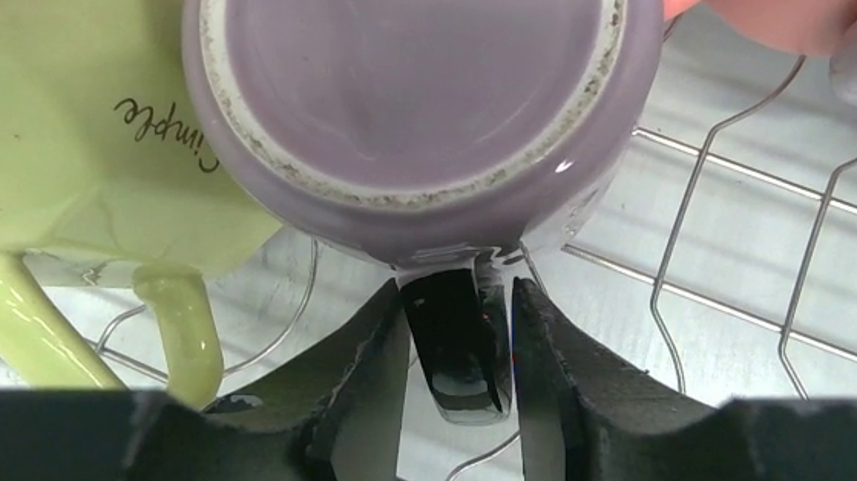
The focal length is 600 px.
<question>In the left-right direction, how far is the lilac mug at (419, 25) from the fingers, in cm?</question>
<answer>Left: 0.7cm.</answer>
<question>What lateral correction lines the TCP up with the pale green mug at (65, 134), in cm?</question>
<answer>Left: 6.2cm.</answer>
